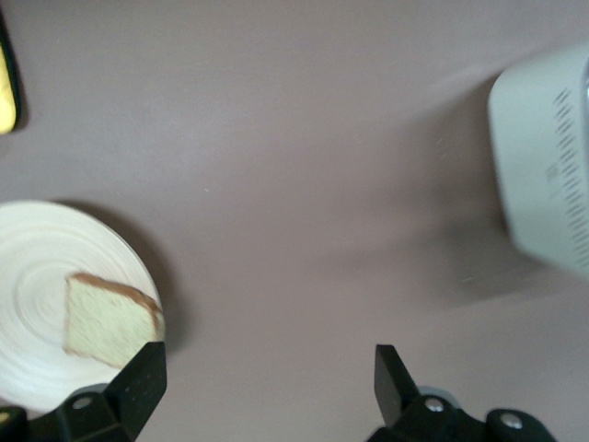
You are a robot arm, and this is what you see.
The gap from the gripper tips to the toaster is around 0.347 meters.
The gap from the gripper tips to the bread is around 0.395 meters.
